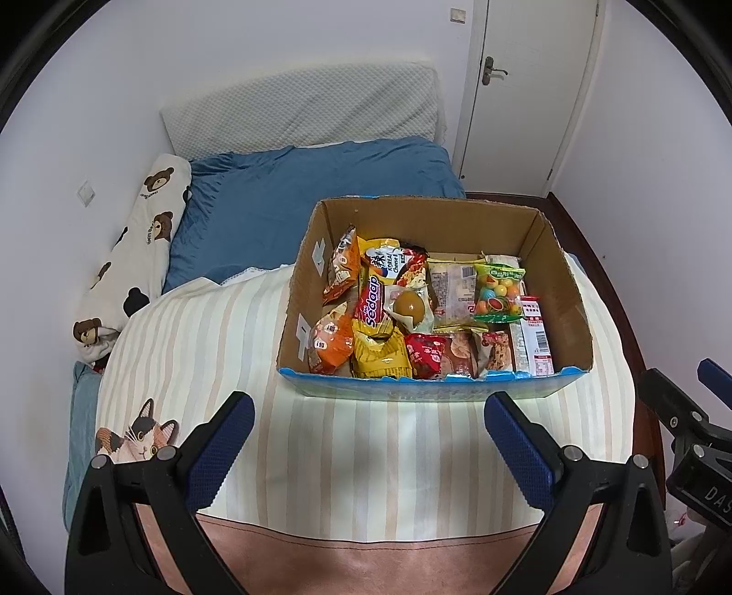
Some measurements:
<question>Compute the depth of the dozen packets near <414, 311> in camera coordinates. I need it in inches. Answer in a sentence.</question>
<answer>The dozen packets near <414, 311> sit about 13.2 inches away.</answer>
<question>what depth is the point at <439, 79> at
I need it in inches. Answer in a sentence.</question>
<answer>I'd estimate 42.7 inches.</answer>
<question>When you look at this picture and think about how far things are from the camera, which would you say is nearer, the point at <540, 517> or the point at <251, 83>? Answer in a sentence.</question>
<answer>The point at <540, 517> is closest.</answer>
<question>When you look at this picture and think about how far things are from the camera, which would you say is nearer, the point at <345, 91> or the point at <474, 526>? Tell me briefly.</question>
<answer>The point at <474, 526>.</answer>
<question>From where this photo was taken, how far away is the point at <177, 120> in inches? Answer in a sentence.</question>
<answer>It's 39.7 inches away.</answer>
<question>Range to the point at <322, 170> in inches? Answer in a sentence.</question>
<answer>It's about 45.8 inches away.</answer>
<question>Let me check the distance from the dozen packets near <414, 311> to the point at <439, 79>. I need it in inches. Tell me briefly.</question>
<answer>Estimated: 58.3 inches.</answer>
